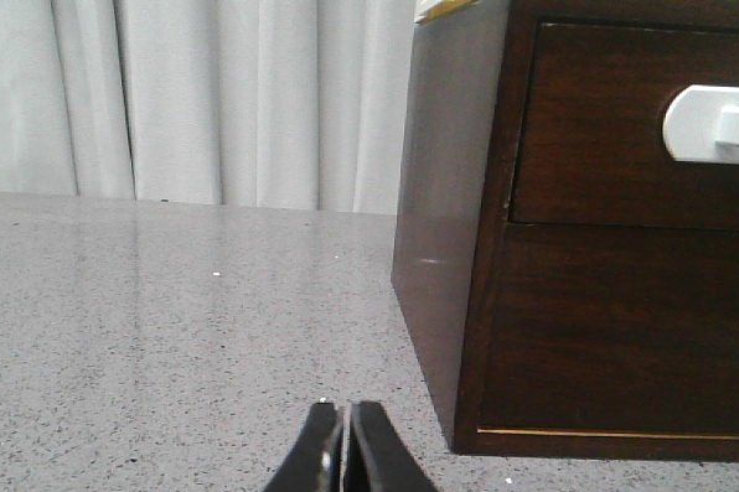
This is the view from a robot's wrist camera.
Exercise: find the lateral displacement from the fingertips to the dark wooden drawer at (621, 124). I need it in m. Best guess: 0.114 m to the right.
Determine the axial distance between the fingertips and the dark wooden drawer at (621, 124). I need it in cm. Estimated 15.7 cm.
